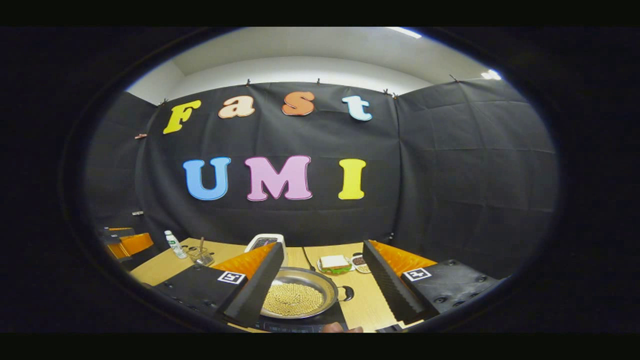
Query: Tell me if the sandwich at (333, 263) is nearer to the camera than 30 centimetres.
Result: No.
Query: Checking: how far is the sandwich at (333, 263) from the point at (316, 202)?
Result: ~36.9 centimetres.
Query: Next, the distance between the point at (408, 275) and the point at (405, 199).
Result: ~89.0 centimetres.
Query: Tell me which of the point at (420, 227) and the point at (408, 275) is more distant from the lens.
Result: The point at (420, 227).
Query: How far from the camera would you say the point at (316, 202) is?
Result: ~77.6 centimetres.
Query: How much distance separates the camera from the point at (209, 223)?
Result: ~70.2 centimetres.
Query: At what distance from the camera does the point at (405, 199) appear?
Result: ~81.8 centimetres.
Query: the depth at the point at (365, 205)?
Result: ~82.7 centimetres.
